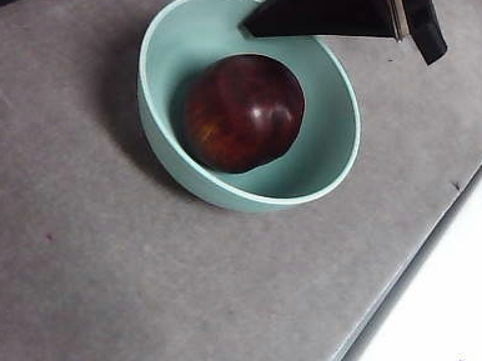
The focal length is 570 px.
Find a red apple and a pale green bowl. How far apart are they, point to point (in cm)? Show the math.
Red apple: pixel (244, 104), depth ≈ 27.7 cm
Pale green bowl: pixel (194, 33), depth ≈ 30.2 cm
Gap in the image plane ≈ 5.3 cm
Depth gap = 30.2 - 27.7 = 2.5 cm
Distance = sqrt(gap in the image plane^2 + depth gap^2) = sqrt(5.3^2 + 2.5^2) = 5.9 cm
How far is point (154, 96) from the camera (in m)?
0.300
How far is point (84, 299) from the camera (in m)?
0.266
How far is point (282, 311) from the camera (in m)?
0.315
